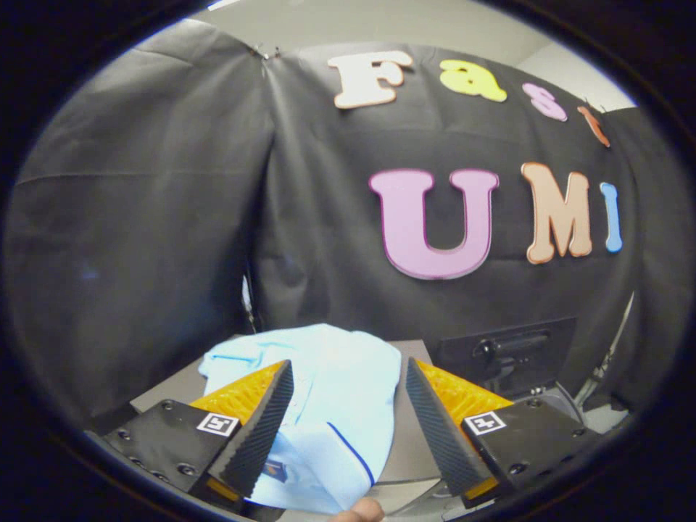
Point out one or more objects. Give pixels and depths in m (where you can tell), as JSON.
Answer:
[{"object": "grey desk", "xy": [166, 392]}, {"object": "light blue garment", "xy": [328, 405]}, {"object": "black cloth booth wall", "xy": [177, 217], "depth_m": 0.312}]

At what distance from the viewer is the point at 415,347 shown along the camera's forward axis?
36.1 cm

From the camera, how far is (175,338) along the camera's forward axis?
11.49 inches

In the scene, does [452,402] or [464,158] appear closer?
[452,402]

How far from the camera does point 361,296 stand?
0.599m

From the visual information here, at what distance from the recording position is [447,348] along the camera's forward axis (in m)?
0.374

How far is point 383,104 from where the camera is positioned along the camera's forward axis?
49.3 cm

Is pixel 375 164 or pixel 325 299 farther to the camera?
pixel 325 299

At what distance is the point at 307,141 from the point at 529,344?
0.752 m

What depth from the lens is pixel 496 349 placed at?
357 millimetres

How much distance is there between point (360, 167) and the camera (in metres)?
0.541

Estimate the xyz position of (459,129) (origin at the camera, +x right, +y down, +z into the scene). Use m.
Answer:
(0.280, -0.393, 0.471)

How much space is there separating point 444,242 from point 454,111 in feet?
1.380

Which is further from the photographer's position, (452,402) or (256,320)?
(256,320)

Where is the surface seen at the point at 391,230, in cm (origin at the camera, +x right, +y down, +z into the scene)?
(10.4, -8.5, 55.5)

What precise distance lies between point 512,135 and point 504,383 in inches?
28.32

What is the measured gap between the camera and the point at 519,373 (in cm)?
35.5

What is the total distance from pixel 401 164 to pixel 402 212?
0.139 metres
